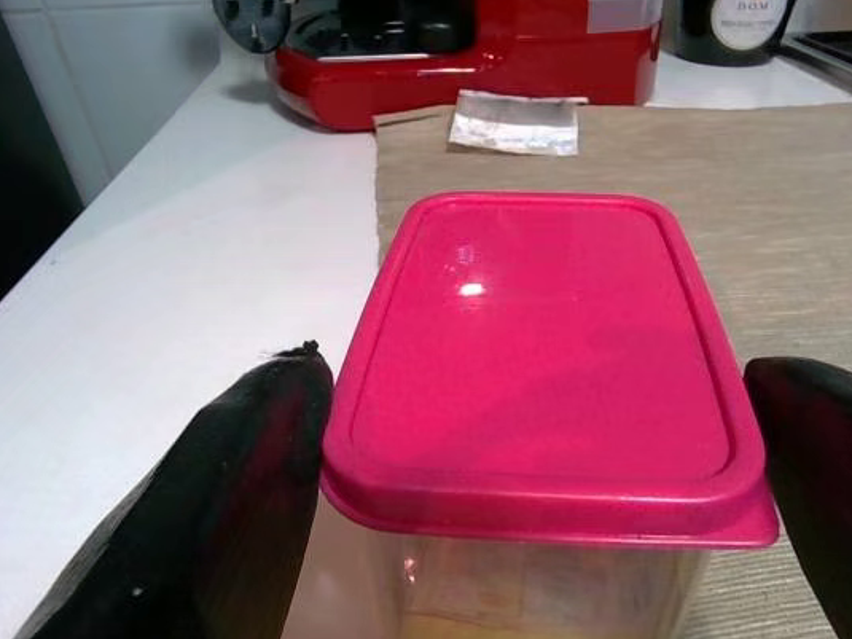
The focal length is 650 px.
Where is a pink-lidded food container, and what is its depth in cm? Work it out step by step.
Position in the image: (547, 450)
Edge pixels: (325, 444), (762, 444)
Size in the image = 762 − 325 = 437 px
Physical size ≈ 5.8 cm
Depth = focal length × physical size ÷ size in the image = 650 × 5.8 ÷ 437 = 8.6 cm
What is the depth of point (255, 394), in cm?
8.2
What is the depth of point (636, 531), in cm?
7.9
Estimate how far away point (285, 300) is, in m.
0.251
